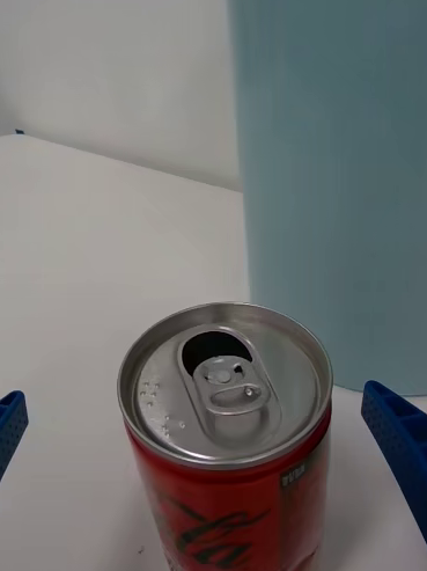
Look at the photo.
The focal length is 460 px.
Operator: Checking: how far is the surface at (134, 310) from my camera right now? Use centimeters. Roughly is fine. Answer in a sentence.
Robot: From where the picture was taken, the surface at (134, 310) is about 30 cm away.
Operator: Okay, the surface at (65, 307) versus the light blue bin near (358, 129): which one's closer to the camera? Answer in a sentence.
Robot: In this photo, of the surface at (65, 307) and the light blue bin near (358, 129), the one closer to the camera is the light blue bin near (358, 129).
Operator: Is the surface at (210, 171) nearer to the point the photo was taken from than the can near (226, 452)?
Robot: No.
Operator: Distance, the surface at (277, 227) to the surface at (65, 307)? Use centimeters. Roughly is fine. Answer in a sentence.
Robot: The vector from the surface at (277, 227) to the surface at (65, 307) has a length of 17 cm.
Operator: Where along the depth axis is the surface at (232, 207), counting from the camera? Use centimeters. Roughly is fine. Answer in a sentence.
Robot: From the look of it, the surface at (232, 207) is 40 cm from the camera.
